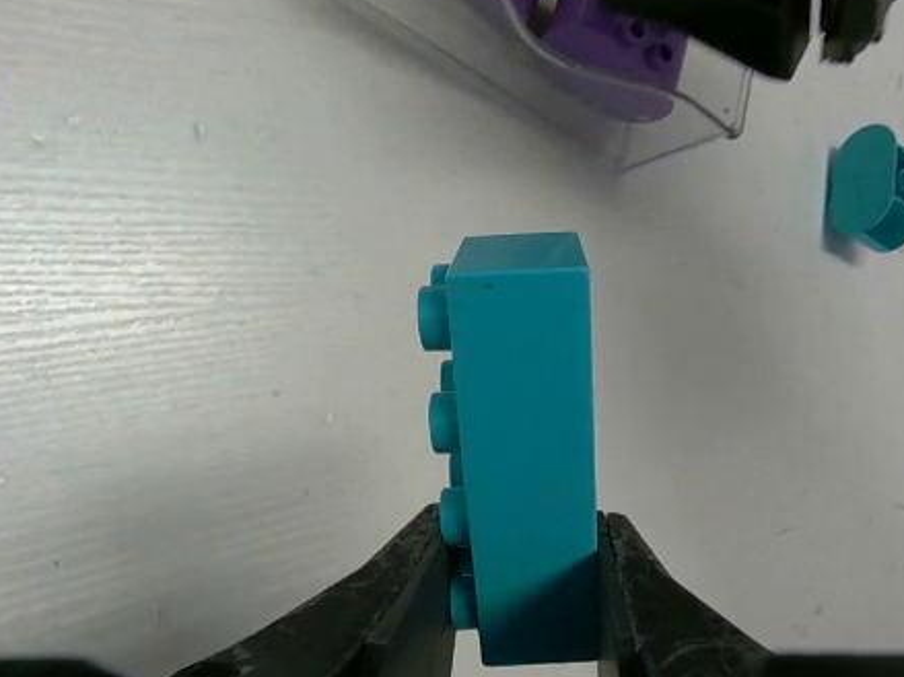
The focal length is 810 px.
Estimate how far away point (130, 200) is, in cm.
24.2
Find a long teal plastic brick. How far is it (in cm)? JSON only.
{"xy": [528, 410], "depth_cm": 11.3}
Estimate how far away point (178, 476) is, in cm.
24.7
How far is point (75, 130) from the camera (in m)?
0.233
